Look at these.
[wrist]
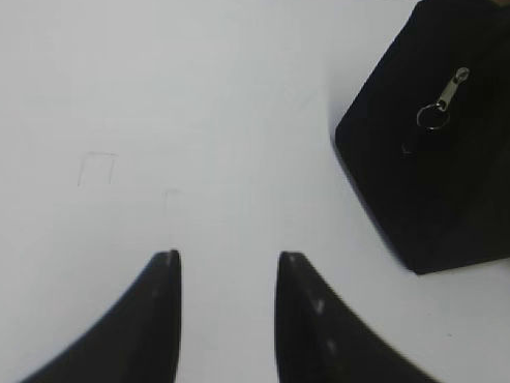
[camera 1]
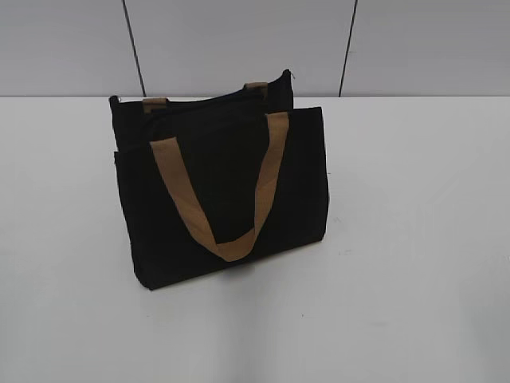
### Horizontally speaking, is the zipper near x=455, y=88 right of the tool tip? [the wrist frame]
Yes.

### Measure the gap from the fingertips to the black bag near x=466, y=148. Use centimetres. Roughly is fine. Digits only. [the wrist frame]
28

